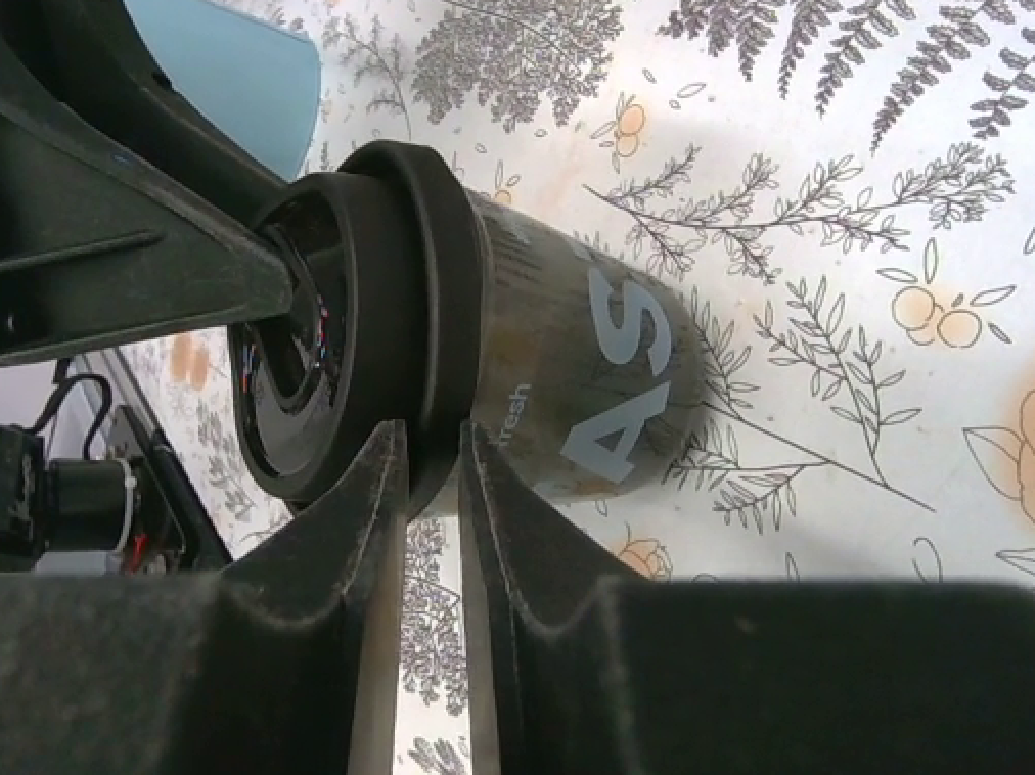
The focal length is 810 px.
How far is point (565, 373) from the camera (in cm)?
17.2
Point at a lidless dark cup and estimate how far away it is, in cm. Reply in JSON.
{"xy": [446, 309], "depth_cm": 14.7}
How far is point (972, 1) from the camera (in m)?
0.17
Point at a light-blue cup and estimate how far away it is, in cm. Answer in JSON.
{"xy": [250, 74], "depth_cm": 40.8}
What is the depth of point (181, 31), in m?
0.39
